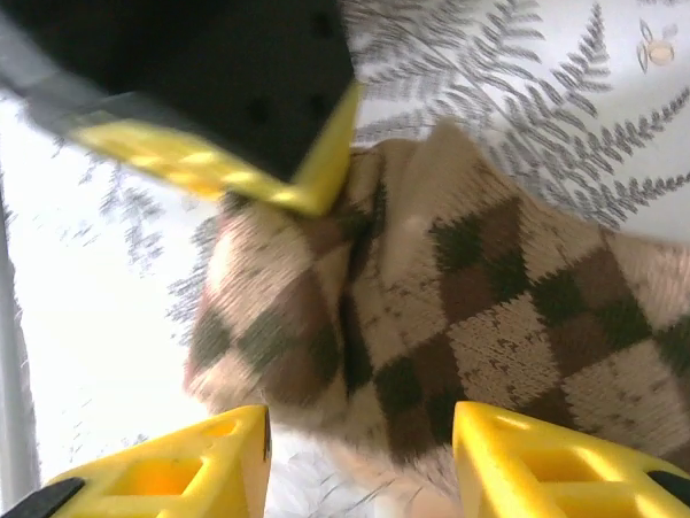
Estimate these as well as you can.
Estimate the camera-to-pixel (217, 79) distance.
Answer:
7.7 centimeters
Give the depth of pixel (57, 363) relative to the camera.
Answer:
16.0 centimeters
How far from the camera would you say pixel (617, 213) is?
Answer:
12.6 centimeters
